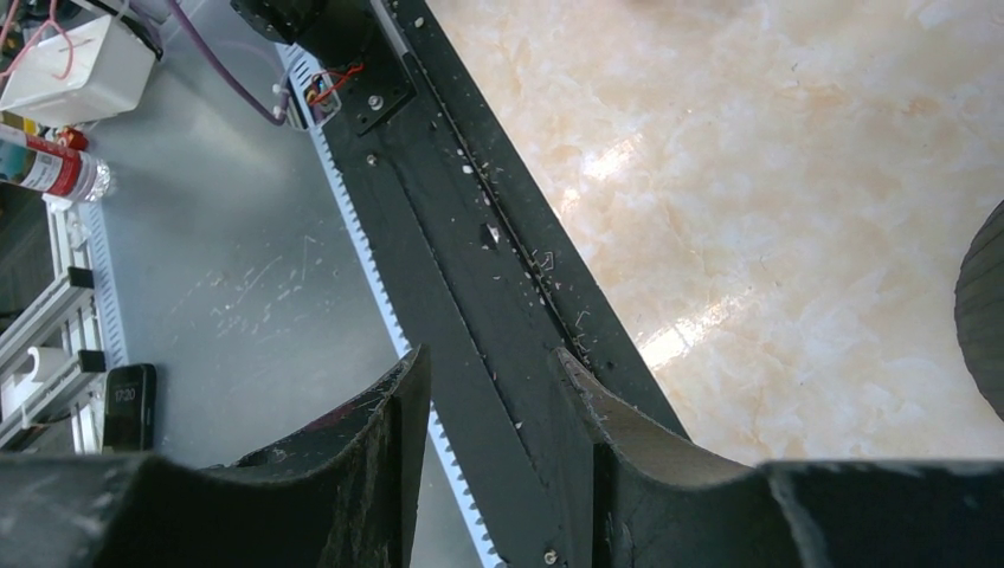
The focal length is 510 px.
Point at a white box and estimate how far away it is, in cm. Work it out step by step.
Position in the image: (98, 94)
Edges: (58, 36), (93, 120)
Span in the image = √((93 − 58)² + (120 − 36)²) = 91 px
True span ≈ 11.3 cm
Distance from the camera = focal length × true span / span in the image = 510 × 11.3 / 91 = 63.3 cm
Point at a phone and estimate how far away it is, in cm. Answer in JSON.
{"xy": [130, 383], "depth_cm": 54.7}
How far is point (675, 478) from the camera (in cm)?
6.0
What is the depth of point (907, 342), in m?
0.270
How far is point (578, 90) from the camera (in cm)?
38.5
